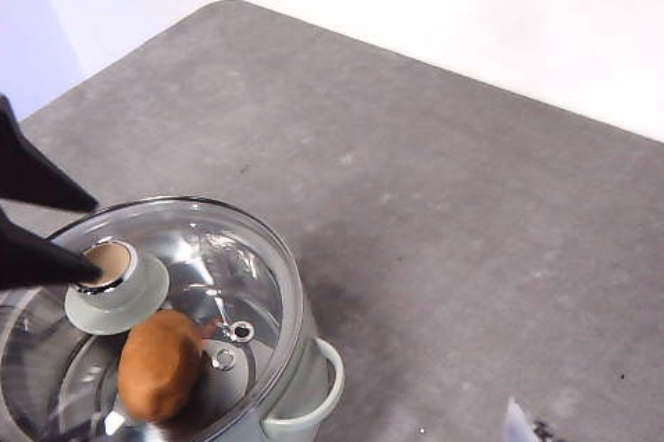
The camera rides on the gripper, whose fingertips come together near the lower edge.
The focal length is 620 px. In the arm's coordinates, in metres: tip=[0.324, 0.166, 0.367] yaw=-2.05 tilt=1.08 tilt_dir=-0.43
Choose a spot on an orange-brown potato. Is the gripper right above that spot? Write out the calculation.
Orange-brown potato: pixel (160, 364)
Going straight down, the gripper lands: below the picture
Error right in the picture ~ -0.131 m
Error up in the picture ~ 0.199 m
Picture right, in the arm's axes = (cos(yaw), sin(yaw)) = (cos(-2.05), sin(-2.05)) = (-0.461, -0.887)
Picture up, in the arm's axes = (-sin(yaw), cos(yaw)) = (0.887, -0.461)
Move = error right * picture right + error up * picture up = -0.131 * (-0.461, -0.887) + 0.199 * (0.887, -0.461) = (0.237, 0.024) m
Target = tip + move = (0.324, 0.166) + (0.237, 0.024) = (0.561, 0.190) m
Length of the move = sqrt(0.237**2 + 0.024**2) = 0.238 m
Lined up (within 0.02 m)? 0.238 >= 0.02, so no
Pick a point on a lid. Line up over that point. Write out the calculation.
Lid: pixel (40, 375)
Going straight down, the gripper lands: below the picture
Error right in the picture ~ -0.233 m
Error up in the picture ~ 0.210 m
Picture right, in the arm's axes = (cos(yaw), sin(yaw)) = (cos(-2.05), sin(-2.05)) = (-0.461, -0.887)
Picture up, in the arm's axes = (-sin(yaw), cos(yaw)) = (0.887, -0.461)
Move = error right * picture right + error up * picture up = -0.233 * (-0.461, -0.887) + 0.210 * (0.887, -0.461) = (0.294, 0.110) m
Target = tip + move = (0.324, 0.166) + (0.294, 0.110) = (0.618, 0.276) m
Length of the move = sqrt(0.294**2 + 0.110**2) = 0.314 m
Lined up before the move (within 0.02 m)? 0.314 >= 0.02, so no
